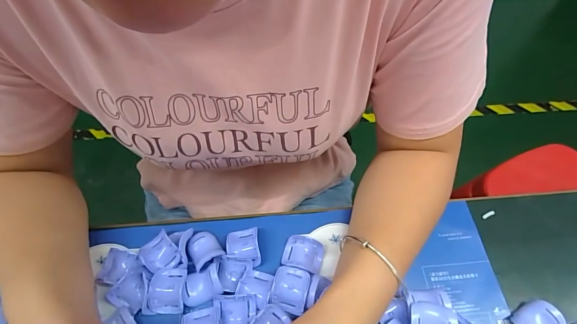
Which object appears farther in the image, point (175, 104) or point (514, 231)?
point (514, 231)

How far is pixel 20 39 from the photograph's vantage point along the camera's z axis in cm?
21.3

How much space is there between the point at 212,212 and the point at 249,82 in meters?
0.245

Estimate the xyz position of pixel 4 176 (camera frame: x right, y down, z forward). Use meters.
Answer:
(-0.246, 0.012, 0.273)

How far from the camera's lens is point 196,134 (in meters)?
0.264

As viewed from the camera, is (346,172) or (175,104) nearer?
(175,104)

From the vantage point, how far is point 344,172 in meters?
0.469

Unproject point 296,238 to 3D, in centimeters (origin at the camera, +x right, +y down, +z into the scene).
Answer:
(0.8, 7.5, 30.8)

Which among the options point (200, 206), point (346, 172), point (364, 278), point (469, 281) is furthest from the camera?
point (346, 172)

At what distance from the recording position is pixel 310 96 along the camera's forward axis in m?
0.241

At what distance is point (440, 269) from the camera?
306 millimetres

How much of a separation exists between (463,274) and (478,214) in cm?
7.1

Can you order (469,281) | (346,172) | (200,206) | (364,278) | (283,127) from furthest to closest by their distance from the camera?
(346,172), (200,206), (469,281), (283,127), (364,278)

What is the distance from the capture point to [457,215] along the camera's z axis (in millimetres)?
333

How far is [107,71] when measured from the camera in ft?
0.733

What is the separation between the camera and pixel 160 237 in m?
0.312

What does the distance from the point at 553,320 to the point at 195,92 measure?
0.351 meters

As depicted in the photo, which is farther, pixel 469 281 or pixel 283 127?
pixel 469 281

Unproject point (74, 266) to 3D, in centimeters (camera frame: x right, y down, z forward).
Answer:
(-17.1, 8.3, 25.2)

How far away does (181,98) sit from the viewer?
0.802 ft

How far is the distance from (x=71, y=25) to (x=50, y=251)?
17.0 cm

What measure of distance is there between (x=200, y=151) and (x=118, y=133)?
0.069m

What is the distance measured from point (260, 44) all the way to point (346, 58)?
0.062 m
